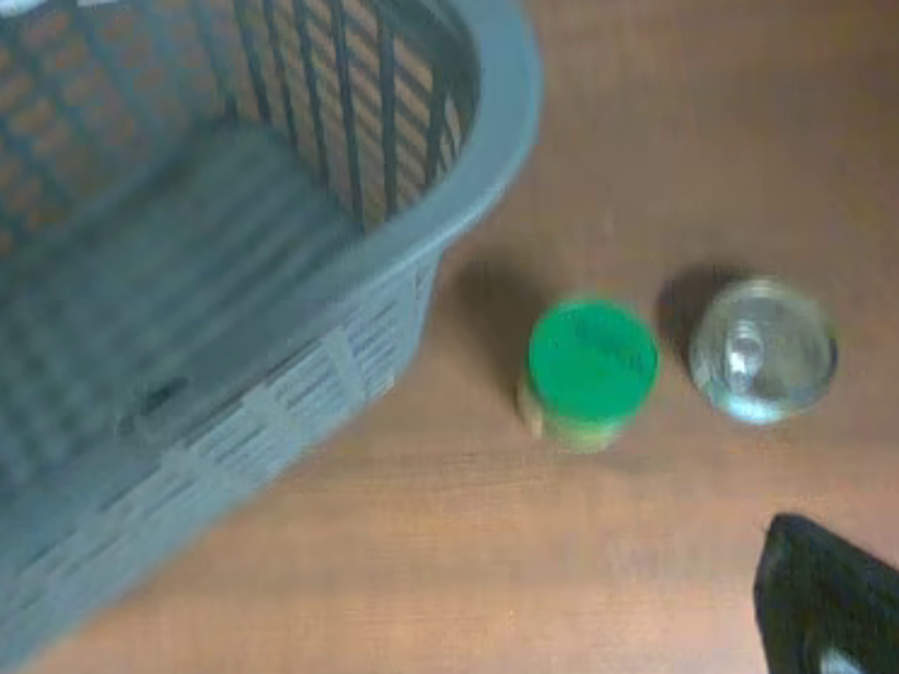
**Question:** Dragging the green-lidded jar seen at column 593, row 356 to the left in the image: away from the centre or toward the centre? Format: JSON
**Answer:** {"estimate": "toward the centre"}

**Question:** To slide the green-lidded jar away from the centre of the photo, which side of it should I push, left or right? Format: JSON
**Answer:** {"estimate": "left"}

